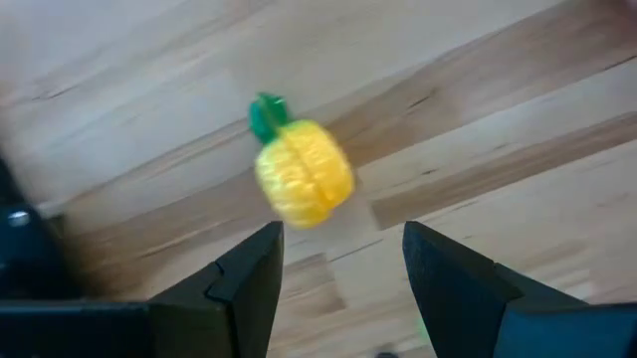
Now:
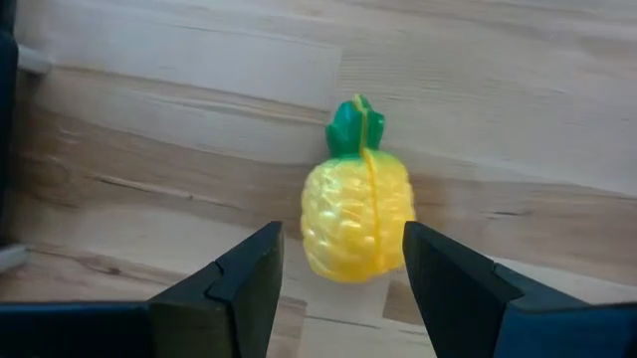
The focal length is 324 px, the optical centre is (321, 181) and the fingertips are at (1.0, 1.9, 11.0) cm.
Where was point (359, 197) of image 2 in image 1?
[288, 163]
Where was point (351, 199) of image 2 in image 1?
[284, 168]
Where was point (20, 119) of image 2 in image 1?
[70, 250]
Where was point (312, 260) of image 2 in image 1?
[289, 222]
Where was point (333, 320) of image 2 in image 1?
[348, 254]
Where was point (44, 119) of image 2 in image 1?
[83, 241]
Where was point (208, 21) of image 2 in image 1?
[135, 109]
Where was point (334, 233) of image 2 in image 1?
[288, 196]
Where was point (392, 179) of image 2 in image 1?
[304, 137]
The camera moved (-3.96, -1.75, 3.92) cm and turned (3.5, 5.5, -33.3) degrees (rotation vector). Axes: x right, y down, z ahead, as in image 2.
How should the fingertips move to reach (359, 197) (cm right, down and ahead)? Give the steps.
In image 1: (288, 163)
Lens distortion: small
Corrected for the turn = (288, 163) rotated by (-3.5, -5.5, 33.3) degrees = (268, 157)
Parallax in x = 268 - 359 = -91 px
Pixels from centre = 268 - 321 = -53 px
Depth = (focal length * move right - pixels from centre * move ahead) / parallax = (324 * (-3.96) - (-53) * 3.92) / (-91) = (-1283.04 - (-207.76)) / (-91) = -1075.28 / (-91) = 11.8 cm
Right of the camera = (x - centre x) * depth / focal length = (359 - 321) * 11.8 / 324 = 1.4 cm
Down from the camera = (y - centre y) * depth / focal length = (197 - 181) * 11.8 / 324 = 0.6 cm
From the fingertips = (right, down, depth) - fingertips = (1.4, 0.6, 11.8) - (1.0, 1.9, 11.0) = (0.4, -1.3, 0.8) cm
Between the fingers? maybe
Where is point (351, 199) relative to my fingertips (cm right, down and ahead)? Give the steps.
In image 1: (284, 168)
Lens distortion: small
Corrected for the turn = (284, 168) rotated by (-3.5, -5.5, 33.3) degrees = (262, 159)
Parallax in x = 262 - 351 = -89 px
Pixels from centre = 262 - 321 = -59 px
Depth = (focal length * move right - pixels from centre * move ahead) / parallax = (324 * (-3.96) - (-59) * 3.92) / (-89) = (-1283.04 - (-231.28)) / (-89) = -1051.76 / (-89) = 11.8 cm
Right of the camera = (x - centre x) * depth / focal length = (351 - 321) * 11.8 / 324 = 1.1 cm
Down from the camera = (y - centre y) * depth / focal length = (199 - 181) * 11.8 / 324 = 0.7 cm
From the fingertips = (right, down, depth) - fingertips = (1.1, 0.7, 11.8) - (1.0, 1.9, 11.0) = (0.1, -1.2, 0.8) cm
Between the fingers? maybe
